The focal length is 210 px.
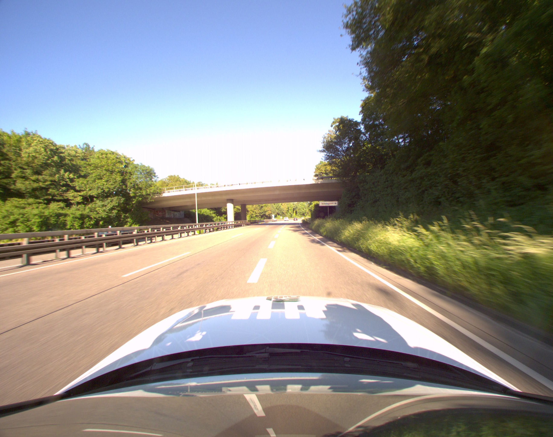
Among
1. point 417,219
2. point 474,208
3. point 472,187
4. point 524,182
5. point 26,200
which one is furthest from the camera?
point 26,200

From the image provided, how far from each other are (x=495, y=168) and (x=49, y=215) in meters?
38.5

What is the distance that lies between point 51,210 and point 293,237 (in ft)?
95.8

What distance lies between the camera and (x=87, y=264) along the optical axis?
23.3ft

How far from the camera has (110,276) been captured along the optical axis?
5633 millimetres

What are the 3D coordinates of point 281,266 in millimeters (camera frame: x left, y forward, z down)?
(-21, 6628, 1556)

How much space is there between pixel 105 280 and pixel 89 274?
48.1 inches

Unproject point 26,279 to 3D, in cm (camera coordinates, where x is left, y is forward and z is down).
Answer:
(676, 551, 164)

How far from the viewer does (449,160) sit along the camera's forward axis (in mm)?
9475

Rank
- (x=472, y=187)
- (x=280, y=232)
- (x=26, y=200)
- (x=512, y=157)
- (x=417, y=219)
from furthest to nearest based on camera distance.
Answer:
(x=26, y=200) > (x=280, y=232) > (x=417, y=219) > (x=472, y=187) > (x=512, y=157)

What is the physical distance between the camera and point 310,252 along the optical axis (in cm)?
939

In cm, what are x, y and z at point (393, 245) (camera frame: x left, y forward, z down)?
(-324, 592, 80)

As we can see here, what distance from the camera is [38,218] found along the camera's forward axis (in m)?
22.4

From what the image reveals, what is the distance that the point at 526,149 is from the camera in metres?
6.85

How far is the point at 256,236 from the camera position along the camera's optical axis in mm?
17568

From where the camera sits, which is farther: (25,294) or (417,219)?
(417,219)

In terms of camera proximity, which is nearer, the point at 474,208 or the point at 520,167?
the point at 520,167

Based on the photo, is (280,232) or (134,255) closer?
(134,255)

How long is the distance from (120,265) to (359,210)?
61.5 feet

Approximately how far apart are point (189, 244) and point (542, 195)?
1498 centimetres

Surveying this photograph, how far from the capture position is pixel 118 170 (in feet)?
108

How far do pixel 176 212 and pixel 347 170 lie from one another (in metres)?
50.8

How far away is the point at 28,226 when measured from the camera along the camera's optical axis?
21938 mm
